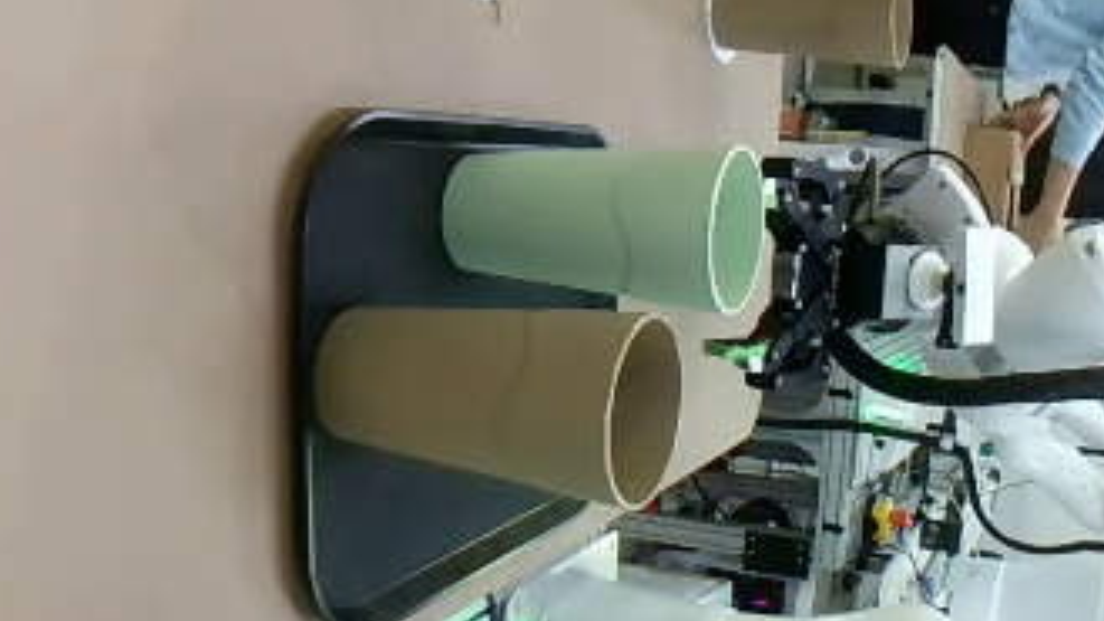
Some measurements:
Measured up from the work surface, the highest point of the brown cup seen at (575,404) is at 161 millimetres.
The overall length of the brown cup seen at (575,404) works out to 173 millimetres.
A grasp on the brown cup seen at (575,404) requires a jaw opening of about 70 millimetres.
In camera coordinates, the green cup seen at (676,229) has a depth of 577 millimetres.
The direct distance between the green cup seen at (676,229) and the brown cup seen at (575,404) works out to 126 millimetres.
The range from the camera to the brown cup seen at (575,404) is 495 millimetres.
